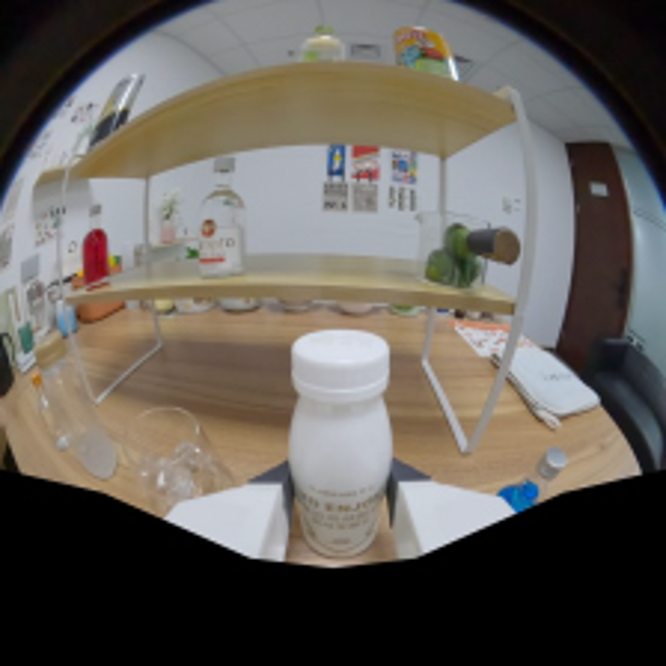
**Looking at this photo, what's the depth of the white milk bottle seen at (340, 447)? Reply in plain English.**
From where the picture was taken, the white milk bottle seen at (340, 447) is about 8.7 cm away.

**Can you see whether the surface at (373, 162) or the table seen at (462, 393) is farther from the camera? Reply in plain English.**
Of the surface at (373, 162) and the table seen at (462, 393), the more distant from the viewpoint is the surface at (373, 162).

**What is the distance between the camera and the wooden shelf seen at (298, 283)? Reply in plain English.**
The depth of the wooden shelf seen at (298, 283) is 16.1 cm.

**how far apart the wooden shelf seen at (298, 283) and the surface at (266, 162)
Reply in plain English.**
Going straight from the wooden shelf seen at (298, 283) to the surface at (266, 162) covers 206.0 cm.

**Which is farther from the spot the photo was taken from, the surface at (179, 295) or the surface at (266, 162)? Reply in plain English.**
In terms of distance to the camera, between the surface at (179, 295) and the surface at (266, 162) the larger belongs to the surface at (266, 162).

